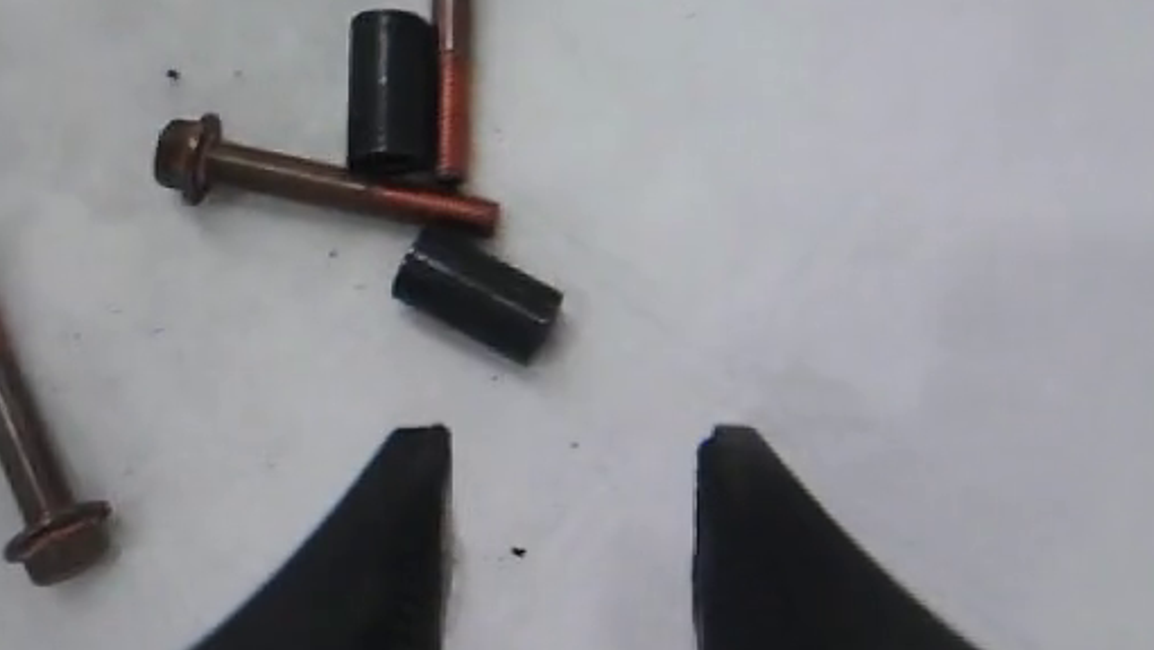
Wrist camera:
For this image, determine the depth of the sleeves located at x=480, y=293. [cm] About 24.2 cm
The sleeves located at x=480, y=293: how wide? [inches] About 0.7 in
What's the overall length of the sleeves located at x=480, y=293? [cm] About 3.6 cm
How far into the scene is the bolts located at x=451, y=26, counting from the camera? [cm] About 26.1 cm
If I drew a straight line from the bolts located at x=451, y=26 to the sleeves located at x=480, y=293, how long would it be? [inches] About 2.5 in
